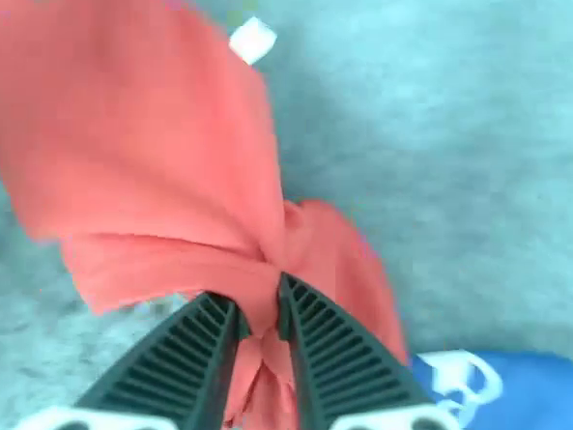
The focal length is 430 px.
### How much distance lies between the blue shirt @ x=501, y=396 and the red shirt @ x=155, y=164, point to point (centimeters)?
21.1 centimetres.

### Which of the red shirt @ x=155, y=164 and the surface at x=429, y=341 is at the front, depth-wise?
The red shirt @ x=155, y=164.

### Distance of the blue shirt @ x=501, y=396 from the lens (centimeters)?
23.0 centimetres.

### Is the surface at x=400, y=30 less than 41 centimetres out from the lens?
Yes.

### Depth of the surface at x=243, y=208 from the viewer (centimeters)?
15.5 centimetres.

### I need the actual distance from the surface at x=237, y=329 to the surface at x=106, y=355, not the on-screen one. Give it in centimeters.
15.2 centimetres.

### At what distance from the camera does the surface at x=219, y=10 appear (centimeters)?
22.3 centimetres.

